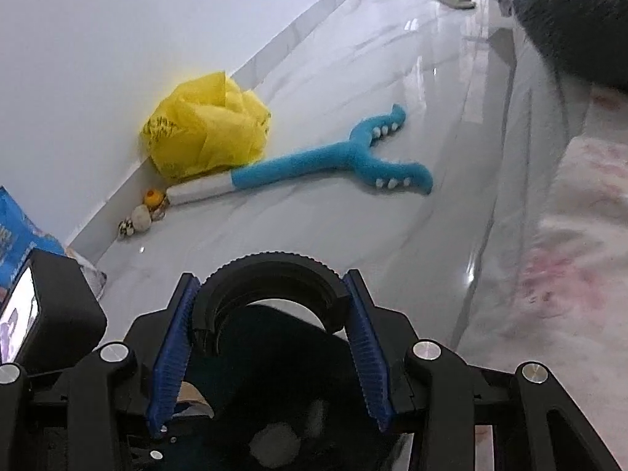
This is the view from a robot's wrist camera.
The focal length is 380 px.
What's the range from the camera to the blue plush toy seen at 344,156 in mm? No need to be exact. Around 852mm.
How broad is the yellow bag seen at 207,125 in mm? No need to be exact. Around 344mm.
